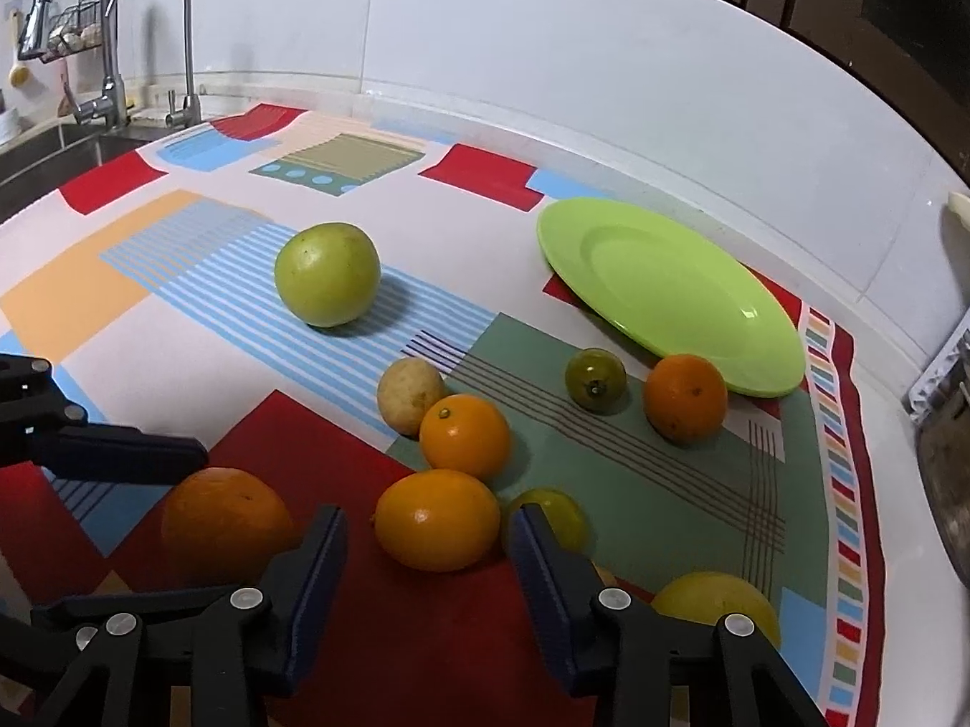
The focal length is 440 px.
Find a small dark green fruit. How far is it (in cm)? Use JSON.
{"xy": [595, 378], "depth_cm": 18.0}
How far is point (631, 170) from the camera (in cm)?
34.3
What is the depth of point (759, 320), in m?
0.266
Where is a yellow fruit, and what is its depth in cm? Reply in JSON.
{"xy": [716, 600], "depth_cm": 9.8}
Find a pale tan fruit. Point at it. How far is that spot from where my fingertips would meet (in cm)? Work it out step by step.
Where the fingertips would meet: at (433, 516), depth: about 12.9 cm
Pale tan fruit: at (411, 396), depth: about 15.8 cm
Forward = object depth - fingertip depth = 15.8 - 12.9 = 2.9 cm
Right of the fingertips: about -0.8 cm
Down from the fingertips: about -3.6 cm
Total distance = sqrt(forward^2 + right^2 + down^2) = sqrt(2.9^2 + (-0.8)^2 + (-3.6)^2) = 4.7 cm
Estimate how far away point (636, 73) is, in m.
0.284
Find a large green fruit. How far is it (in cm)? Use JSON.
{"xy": [326, 275], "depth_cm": 17.8}
